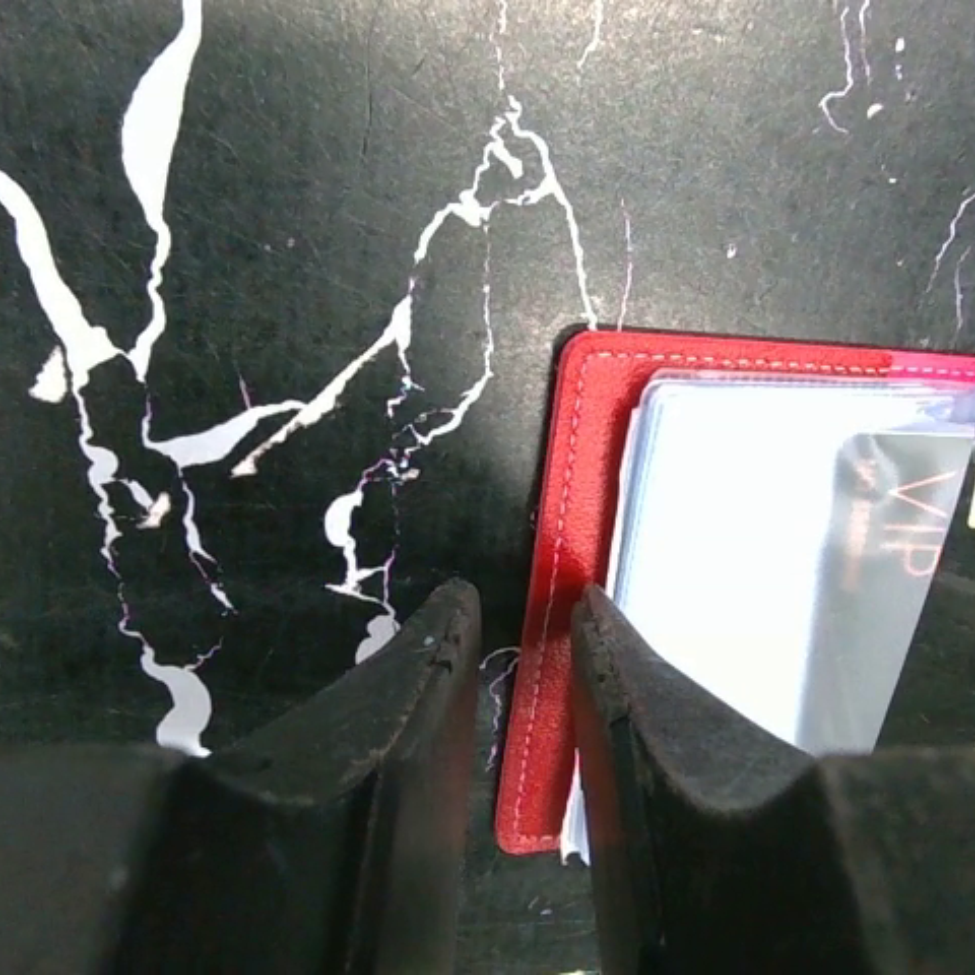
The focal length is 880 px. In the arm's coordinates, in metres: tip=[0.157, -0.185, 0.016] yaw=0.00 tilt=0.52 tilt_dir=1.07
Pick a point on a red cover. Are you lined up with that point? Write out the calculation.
Red cover: pixel (612, 360)
Going straight down, the gripper lands at: (519, 598)
Gap right in the image ≈ 0.015 m
Gap up in the image ≈ 0.041 m
Image right, in the arm's axes = (cos(yaw), sin(yaw)) = (cos(0.00), sin(0.00)) = (1.000, 0.000)
Image up, in the arm's axes = (-sin(yaw), cos(yaw)) = (0.000, 1.000)
Move = gap right × image right + gap up × image up = 0.015 × (1.000, 0.000) + 0.041 × (0.000, 1.000) = (0.015, 0.041) m
Goal = tip + move = (0.157, -0.185) + (0.015, 0.041) = (0.172, -0.144) m
Distance to move = √(0.015² + 0.041²) = 0.044 m
Lined up (within 0.02 m)? 0.044 ≥ 0.02, so no
